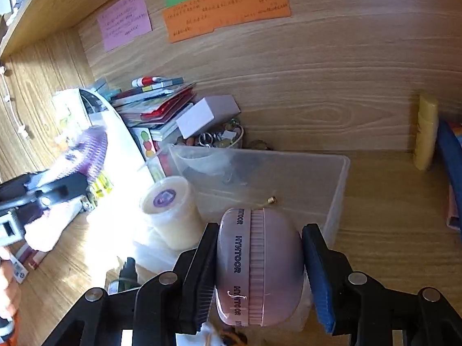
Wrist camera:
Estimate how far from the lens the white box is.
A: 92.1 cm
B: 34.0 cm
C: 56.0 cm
B
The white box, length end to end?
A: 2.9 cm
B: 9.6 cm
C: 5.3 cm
B
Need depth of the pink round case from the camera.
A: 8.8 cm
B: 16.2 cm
A
